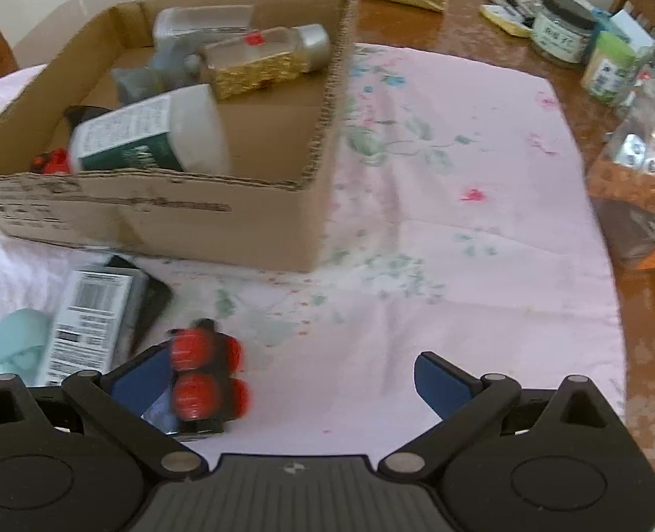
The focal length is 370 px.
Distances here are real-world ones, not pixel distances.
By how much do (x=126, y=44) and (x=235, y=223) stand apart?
1.020 ft

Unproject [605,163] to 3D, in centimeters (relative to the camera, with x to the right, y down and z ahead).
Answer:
(22.8, -8.2, 23.9)

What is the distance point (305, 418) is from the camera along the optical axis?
0.178 meters

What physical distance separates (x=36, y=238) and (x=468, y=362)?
293 mm

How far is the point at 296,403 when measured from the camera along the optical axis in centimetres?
18.2

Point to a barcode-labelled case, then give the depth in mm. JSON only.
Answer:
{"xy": [88, 323], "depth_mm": 176}

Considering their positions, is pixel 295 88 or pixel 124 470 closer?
pixel 124 470

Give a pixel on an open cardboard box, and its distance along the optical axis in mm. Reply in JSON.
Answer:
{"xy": [154, 216], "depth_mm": 170}

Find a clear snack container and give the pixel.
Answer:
(648,180)

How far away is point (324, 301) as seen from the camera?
0.207m

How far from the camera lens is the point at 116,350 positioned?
0.561 feet

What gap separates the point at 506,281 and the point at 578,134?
19.8 centimetres

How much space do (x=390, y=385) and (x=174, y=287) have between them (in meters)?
0.133

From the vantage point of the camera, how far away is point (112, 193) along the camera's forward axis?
0.156m

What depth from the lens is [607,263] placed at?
0.725 ft

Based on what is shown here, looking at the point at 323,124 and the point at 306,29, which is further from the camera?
the point at 306,29

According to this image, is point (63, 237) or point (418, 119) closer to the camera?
point (63, 237)

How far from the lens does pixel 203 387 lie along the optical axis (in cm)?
13.7

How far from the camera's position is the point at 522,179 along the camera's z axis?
0.828 feet

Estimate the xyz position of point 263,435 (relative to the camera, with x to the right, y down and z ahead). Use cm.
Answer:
(-3.1, 8.4, 17.4)
